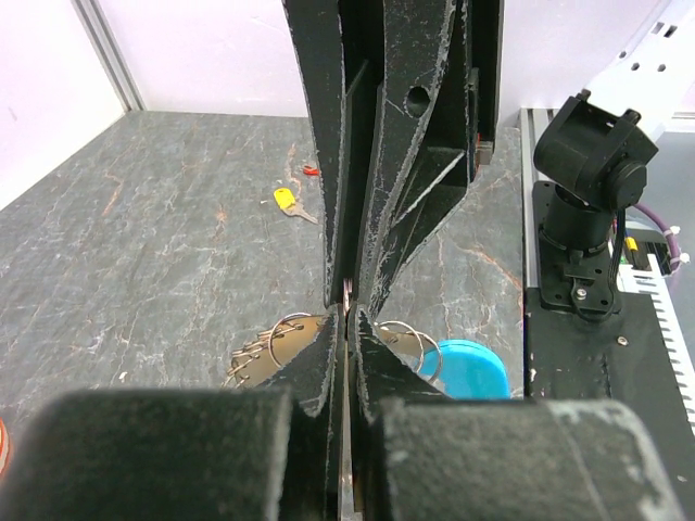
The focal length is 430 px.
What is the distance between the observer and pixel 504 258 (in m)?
0.46

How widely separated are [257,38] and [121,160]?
0.29m

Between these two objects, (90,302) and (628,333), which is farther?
(90,302)

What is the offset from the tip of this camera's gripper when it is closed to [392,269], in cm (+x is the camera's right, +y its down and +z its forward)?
(1.6, -1.5, 1.3)

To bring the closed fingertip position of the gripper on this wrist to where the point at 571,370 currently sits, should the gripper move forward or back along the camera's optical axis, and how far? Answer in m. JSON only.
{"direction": "forward", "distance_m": 0.207}

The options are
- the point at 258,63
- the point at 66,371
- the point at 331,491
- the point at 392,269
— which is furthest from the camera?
the point at 258,63

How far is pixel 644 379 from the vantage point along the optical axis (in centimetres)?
34.2

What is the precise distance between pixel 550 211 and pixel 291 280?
27.8 centimetres

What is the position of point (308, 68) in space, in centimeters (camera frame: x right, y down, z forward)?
(-1.5, -6.5, 14.3)

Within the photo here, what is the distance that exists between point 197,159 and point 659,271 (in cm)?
61.6

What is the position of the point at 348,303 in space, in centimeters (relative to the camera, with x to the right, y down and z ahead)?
(-0.2, 1.5, 15.3)

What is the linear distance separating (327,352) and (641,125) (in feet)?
1.16

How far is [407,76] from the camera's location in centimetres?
12.9

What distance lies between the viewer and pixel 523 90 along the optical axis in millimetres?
654

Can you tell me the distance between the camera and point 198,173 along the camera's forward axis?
623 mm

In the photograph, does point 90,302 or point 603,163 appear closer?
point 603,163

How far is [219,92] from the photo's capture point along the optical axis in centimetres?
77.3

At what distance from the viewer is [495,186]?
0.55 metres

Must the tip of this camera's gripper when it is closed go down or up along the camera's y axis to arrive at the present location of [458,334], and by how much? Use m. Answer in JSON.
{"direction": "down", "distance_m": 0.049}

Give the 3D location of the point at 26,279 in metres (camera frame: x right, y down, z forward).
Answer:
(-0.381, 0.021, 0.491)

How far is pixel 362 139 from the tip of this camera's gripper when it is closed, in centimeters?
6.3

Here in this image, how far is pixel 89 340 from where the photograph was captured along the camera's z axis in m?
0.42

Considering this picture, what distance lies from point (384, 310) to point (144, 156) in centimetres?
48.9

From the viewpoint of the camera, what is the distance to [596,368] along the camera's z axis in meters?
0.35

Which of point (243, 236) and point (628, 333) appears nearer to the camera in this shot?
point (628, 333)

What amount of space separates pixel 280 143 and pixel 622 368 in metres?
0.54

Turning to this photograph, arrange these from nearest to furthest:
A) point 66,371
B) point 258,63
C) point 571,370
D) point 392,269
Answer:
point 392,269 < point 571,370 < point 66,371 < point 258,63
